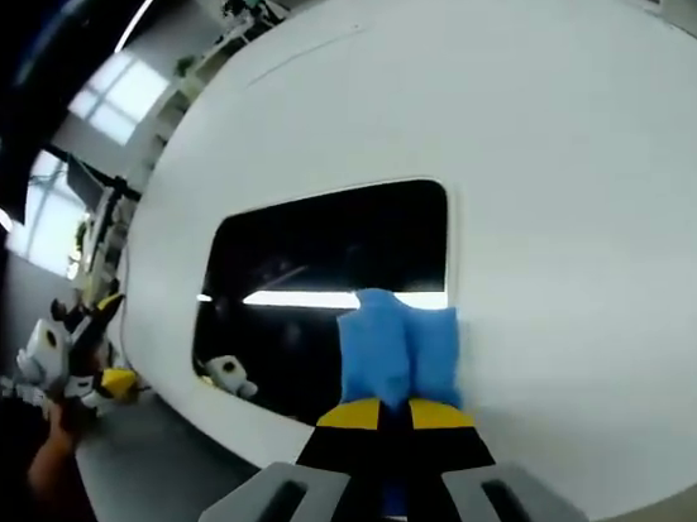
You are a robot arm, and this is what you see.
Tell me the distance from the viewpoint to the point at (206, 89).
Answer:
About 29.3 inches.
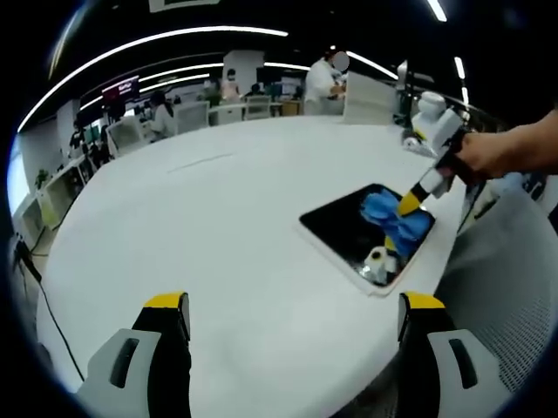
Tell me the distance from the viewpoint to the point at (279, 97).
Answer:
About 158.0 inches.
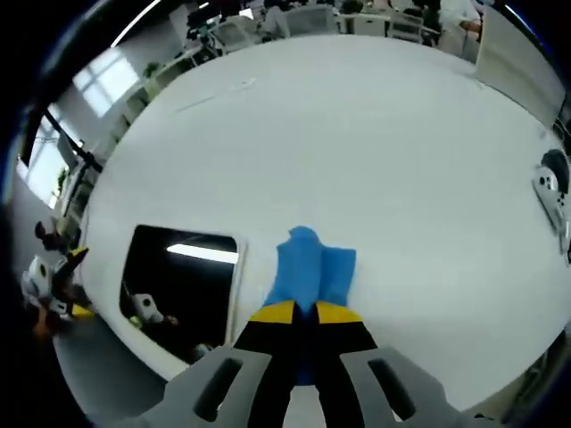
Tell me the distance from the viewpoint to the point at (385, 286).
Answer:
About 5.9 inches.
